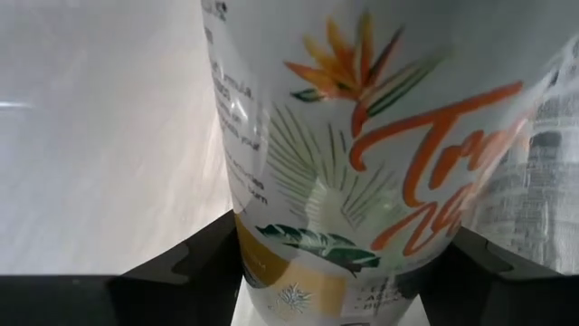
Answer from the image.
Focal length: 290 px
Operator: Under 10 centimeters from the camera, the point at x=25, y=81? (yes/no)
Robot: no
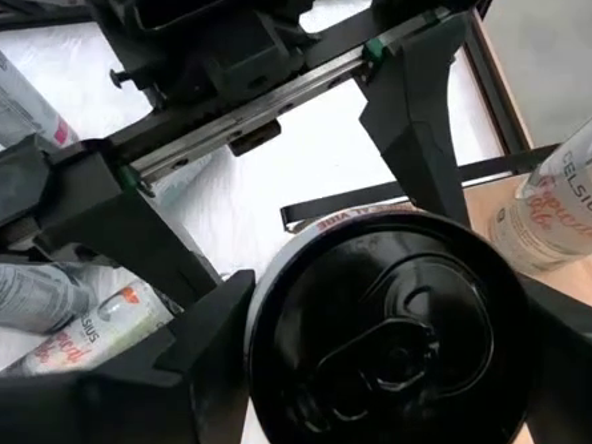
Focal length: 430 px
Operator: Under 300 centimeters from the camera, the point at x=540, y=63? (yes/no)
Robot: yes
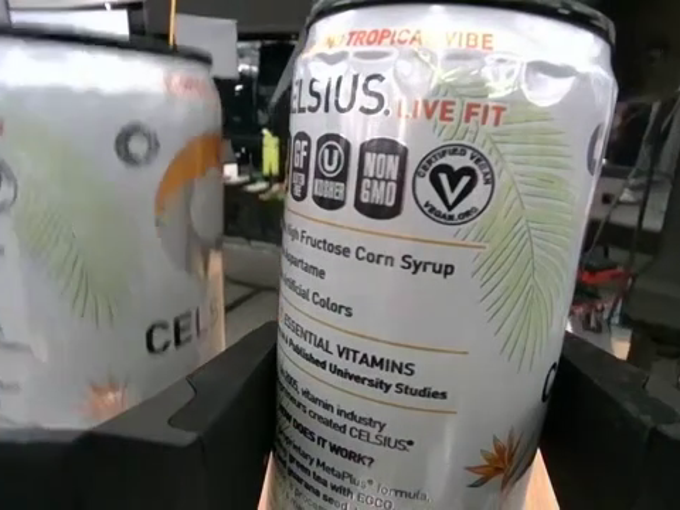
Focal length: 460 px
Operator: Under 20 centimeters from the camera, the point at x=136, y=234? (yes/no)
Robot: yes
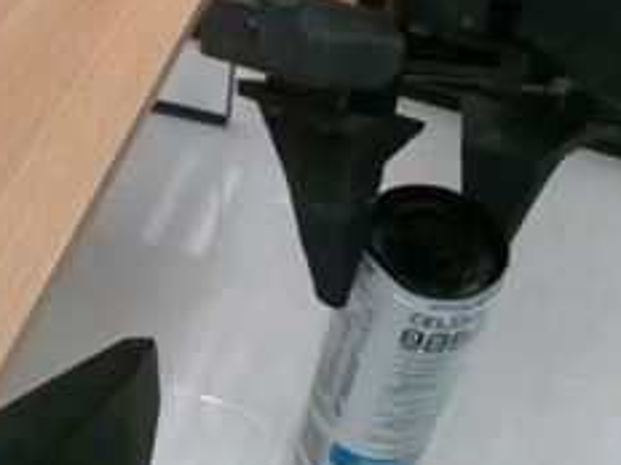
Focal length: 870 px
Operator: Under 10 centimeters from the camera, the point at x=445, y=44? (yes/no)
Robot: no
